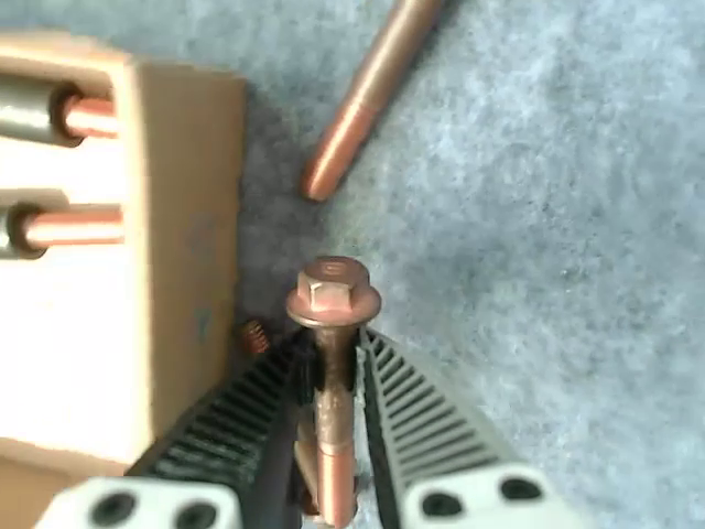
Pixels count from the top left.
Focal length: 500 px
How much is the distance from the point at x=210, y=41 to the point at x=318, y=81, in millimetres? 30 mm
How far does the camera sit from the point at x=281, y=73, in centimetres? 12.9 cm
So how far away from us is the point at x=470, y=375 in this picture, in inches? 5.9 in
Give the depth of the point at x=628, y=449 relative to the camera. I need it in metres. 0.152 m
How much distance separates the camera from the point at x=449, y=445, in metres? 0.084 m
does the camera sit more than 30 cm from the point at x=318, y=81 No
